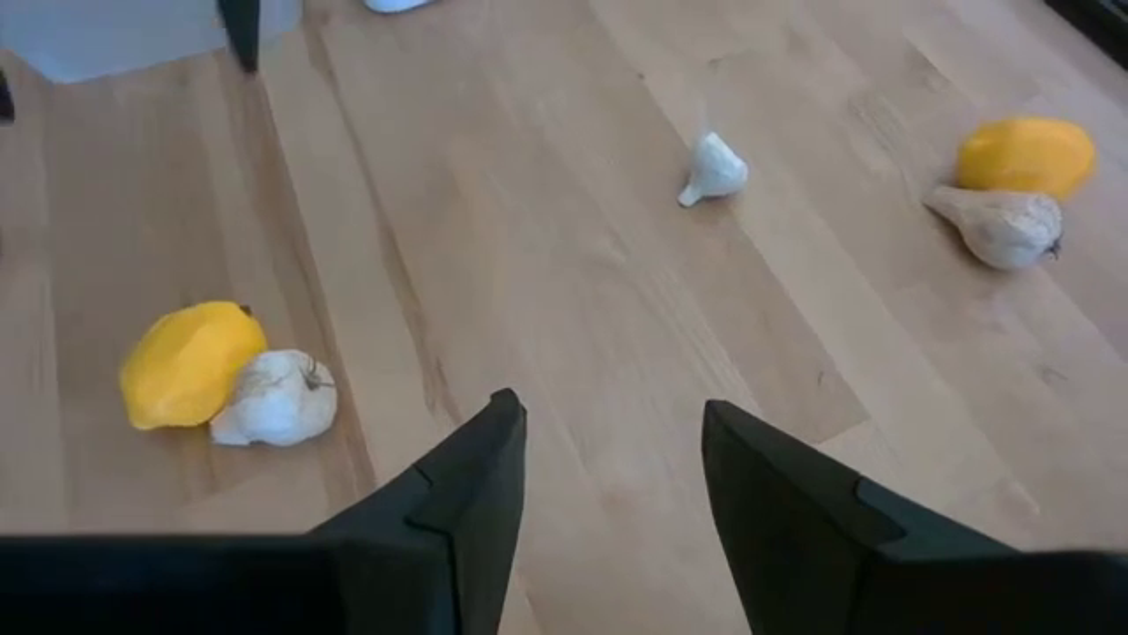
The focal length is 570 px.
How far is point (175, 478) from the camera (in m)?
0.274
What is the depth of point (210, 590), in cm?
3.5
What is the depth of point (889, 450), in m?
0.276
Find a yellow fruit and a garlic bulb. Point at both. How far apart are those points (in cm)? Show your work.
Yellow fruit: pixel (189, 355), depth ≈ 25.5 cm
Garlic bulb: pixel (279, 411), depth ≈ 25.2 cm
Difference across the image ≈ 4.9 cm
Depth difference = 25.5 − 25.2 = 0.3 cm
Total distance = √(difference across the image² + depth difference²) = √(4.9² + 0.3²) = 4.9 cm
